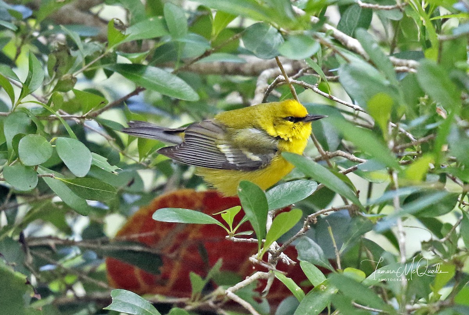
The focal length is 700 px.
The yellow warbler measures 49 millimeters across.
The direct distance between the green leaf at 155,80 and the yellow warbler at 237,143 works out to 102 millimeters.
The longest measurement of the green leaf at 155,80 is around 44 millimeters.
